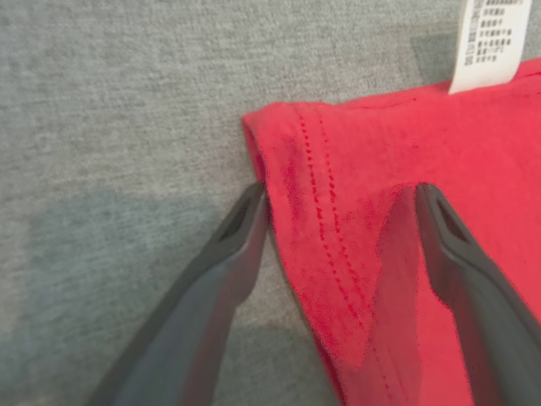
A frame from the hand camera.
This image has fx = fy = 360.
what is distance of the stitched hem at column 319, row 215 to the camera
In millimeters, please. Roughly is fine.

99 millimeters

is the point at column 85, row 294 closer than 200 millimeters to the camera

yes

The point at column 243, row 12 closer than 200 millimeters to the lens?

yes

Now determine: the point at column 496, row 325 or the point at column 156, row 80, which is farther from the camera?

the point at column 156, row 80

Camera-to-point at column 150, row 88 range (millimeters)? Roughly is fine.

92 millimeters

Does the point at column 69, row 209 fall at a range of less than 50 millimeters from the camera?

no

How far is the stitched hem at column 319, row 215 from the point at column 243, row 12 (millimeters)? Roughly is fine.

60 millimeters

